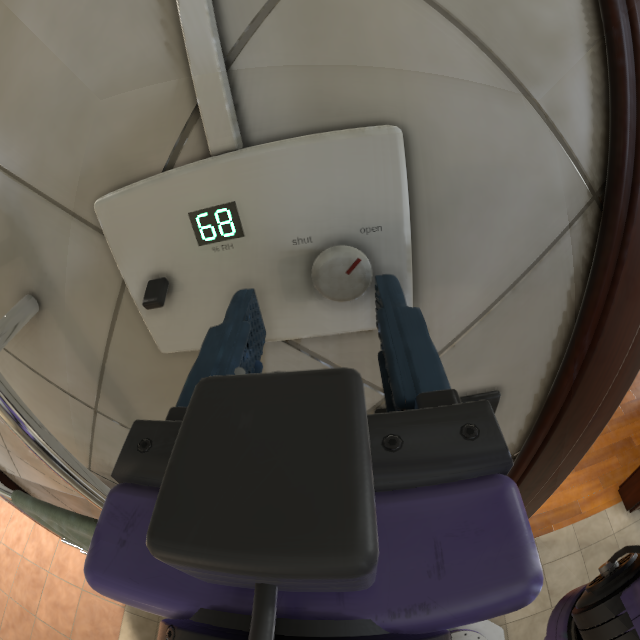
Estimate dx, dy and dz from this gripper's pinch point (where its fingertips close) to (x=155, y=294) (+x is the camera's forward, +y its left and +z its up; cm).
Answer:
(1.3, 9.4, 0.8)

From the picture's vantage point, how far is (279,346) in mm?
238

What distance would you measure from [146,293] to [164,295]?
0.039 ft

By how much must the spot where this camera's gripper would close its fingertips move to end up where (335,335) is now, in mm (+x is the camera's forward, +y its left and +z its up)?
(72, -12, -18)

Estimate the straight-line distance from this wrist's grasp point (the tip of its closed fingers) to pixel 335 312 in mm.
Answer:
37

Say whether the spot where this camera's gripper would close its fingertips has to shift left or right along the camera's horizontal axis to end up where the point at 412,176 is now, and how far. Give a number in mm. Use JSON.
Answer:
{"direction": "right", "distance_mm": 53}

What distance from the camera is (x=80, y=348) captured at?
0.814 feet

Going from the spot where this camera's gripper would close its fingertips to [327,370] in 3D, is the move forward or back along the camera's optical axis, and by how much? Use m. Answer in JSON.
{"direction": "back", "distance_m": 0.102}

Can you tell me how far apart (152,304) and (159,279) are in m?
0.017

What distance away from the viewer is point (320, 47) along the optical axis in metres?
0.125

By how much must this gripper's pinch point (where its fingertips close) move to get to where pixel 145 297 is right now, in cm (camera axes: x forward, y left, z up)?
(1.4, 10.1, 0.6)

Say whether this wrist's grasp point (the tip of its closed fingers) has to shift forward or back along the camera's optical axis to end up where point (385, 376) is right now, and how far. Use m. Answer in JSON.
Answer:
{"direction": "back", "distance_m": 0.032}

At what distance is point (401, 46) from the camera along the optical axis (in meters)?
0.122

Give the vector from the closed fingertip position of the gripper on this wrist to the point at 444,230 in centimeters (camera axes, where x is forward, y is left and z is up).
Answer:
(2.4, -7.7, 4.7)

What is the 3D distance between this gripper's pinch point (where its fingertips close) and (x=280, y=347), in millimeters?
89

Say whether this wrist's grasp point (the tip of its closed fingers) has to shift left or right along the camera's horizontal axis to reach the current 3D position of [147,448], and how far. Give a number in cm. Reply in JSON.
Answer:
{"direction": "left", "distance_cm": 4.2}

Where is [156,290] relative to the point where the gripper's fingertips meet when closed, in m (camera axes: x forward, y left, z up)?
(0.015, 0.094, 0.010)

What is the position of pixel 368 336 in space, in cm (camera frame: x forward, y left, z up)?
(23.1, -3.5, -1.2)

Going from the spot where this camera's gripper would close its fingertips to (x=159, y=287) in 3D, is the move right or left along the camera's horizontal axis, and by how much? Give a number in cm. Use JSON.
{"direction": "left", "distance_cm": 9.2}

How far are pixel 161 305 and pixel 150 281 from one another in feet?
0.064
